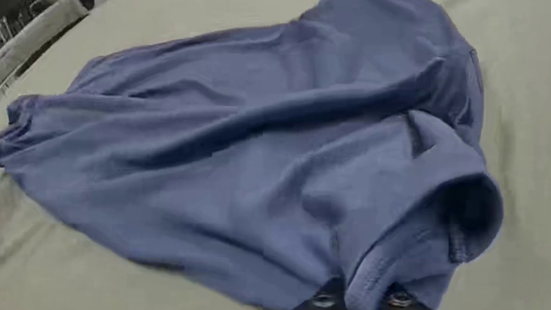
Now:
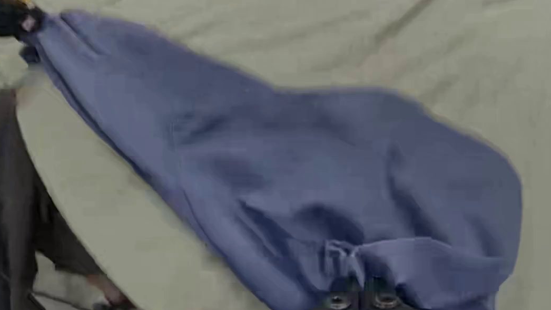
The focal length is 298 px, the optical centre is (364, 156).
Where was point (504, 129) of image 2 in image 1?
[487, 270]
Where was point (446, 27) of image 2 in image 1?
hidden
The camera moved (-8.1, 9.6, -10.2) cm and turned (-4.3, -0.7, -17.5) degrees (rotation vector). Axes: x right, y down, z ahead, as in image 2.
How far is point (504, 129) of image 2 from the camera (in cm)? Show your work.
Same point in image 1: (487, 270)
Lens distortion: too large to triangulate
Depth ≈ 25.8 cm
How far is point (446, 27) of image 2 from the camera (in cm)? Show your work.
Same point in image 1: hidden, so can't triangulate
Depth ≈ 35.0 cm
